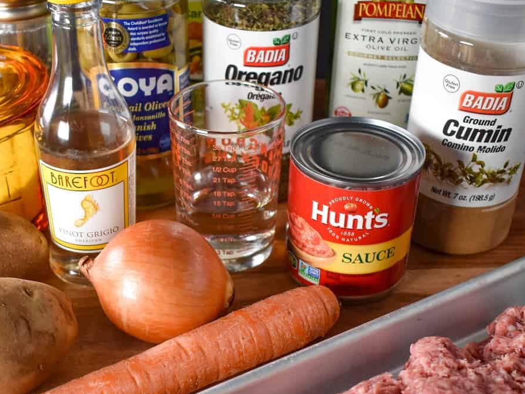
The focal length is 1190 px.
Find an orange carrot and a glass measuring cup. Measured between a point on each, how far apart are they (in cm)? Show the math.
Orange carrot: at (124, 388), depth ≈ 55.6 cm
Glass measuring cup: at (228, 166), depth ≈ 62.9 cm
Gap in the image plane ≈ 12.1 cm
Depth gap = 62.9 − 55.6 = 7.3 cm
Distance = √(gap in the image plane² + depth gap²) = √(12.1² + 7.3²) = 14.1 cm
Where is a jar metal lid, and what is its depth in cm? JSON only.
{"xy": [357, 153], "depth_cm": 59.1}
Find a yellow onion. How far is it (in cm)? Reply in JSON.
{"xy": [159, 280], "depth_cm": 56.7}
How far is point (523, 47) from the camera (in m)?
0.58
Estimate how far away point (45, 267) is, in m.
0.63
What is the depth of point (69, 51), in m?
0.58
